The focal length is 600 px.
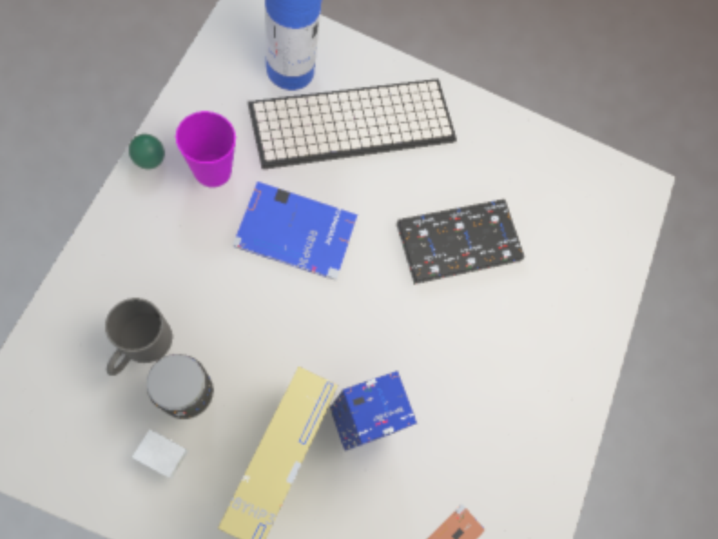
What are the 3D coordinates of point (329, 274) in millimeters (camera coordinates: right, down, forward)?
(-49, 10, 997)

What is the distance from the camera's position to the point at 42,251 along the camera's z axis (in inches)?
69.82

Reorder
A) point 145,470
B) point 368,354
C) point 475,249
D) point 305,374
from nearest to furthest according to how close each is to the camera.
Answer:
point 305,374
point 145,470
point 368,354
point 475,249

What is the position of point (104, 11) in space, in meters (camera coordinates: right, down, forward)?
(-0.843, -0.847, 2.075)

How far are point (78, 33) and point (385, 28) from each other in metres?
1.025

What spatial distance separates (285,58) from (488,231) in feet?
1.477

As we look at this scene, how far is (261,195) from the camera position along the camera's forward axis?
1.030 meters

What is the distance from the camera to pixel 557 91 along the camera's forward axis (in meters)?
2.224

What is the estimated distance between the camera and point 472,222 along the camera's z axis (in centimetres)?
105.4

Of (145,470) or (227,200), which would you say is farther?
(227,200)

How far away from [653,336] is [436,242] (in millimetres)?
1266

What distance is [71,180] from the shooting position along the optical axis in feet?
6.101

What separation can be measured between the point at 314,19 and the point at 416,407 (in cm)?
63.3

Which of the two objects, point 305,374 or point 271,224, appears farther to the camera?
point 271,224

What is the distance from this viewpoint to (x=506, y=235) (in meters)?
1.055

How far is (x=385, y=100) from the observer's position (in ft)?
3.672

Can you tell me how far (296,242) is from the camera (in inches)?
39.73
